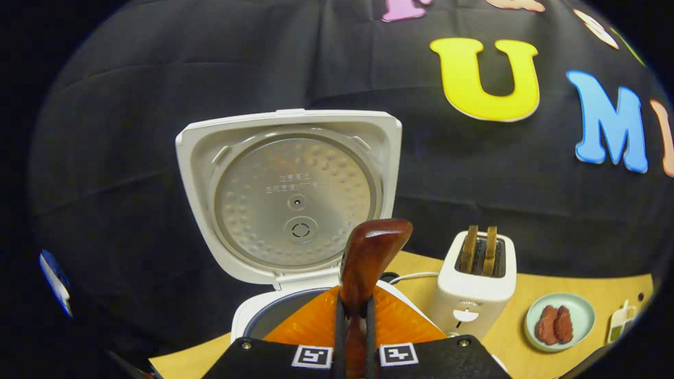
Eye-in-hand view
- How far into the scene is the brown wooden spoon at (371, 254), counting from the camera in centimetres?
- approximately 9.0 cm
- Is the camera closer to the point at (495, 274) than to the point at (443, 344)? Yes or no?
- no
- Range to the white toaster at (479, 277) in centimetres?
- approximately 25.3 cm
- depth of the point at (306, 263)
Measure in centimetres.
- approximately 30.5 cm
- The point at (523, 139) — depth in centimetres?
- approximately 45.8 cm
